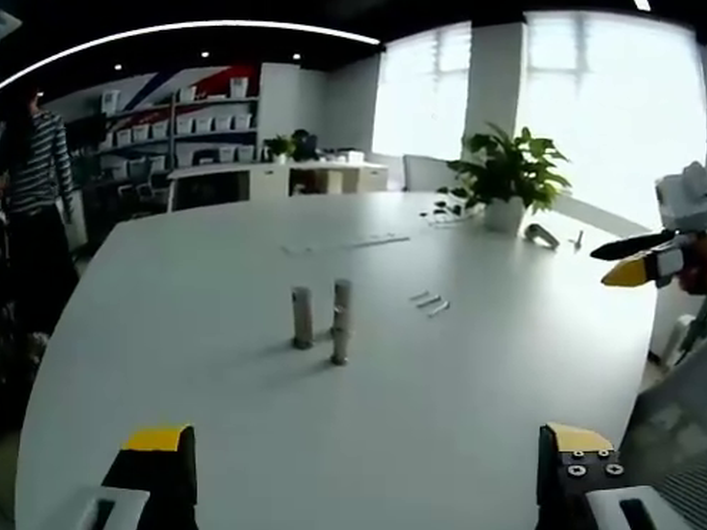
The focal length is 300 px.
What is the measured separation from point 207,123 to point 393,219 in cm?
476.0

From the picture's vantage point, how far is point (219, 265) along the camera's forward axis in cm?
50.5

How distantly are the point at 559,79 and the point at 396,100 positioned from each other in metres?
2.380

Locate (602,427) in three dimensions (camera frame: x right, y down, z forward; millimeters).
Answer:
(257, 158, 198)

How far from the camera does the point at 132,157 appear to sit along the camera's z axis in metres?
3.791

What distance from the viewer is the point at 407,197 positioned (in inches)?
50.16

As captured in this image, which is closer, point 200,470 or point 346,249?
point 200,470

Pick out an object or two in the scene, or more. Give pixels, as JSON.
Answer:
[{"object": "pins", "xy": [337, 325]}]

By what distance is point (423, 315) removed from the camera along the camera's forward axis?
1.291ft

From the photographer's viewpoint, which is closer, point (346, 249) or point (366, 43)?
point (346, 249)

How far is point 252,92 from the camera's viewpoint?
4511 mm

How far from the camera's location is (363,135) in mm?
4479

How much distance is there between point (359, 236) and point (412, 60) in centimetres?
392.0

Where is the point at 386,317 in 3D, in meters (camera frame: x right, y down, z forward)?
(0.042, 0.067, 0.382)

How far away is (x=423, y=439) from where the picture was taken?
21.1 cm

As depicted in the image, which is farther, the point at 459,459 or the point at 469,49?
the point at 469,49

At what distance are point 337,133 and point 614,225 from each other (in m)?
4.533

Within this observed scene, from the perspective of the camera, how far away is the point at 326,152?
3.906m
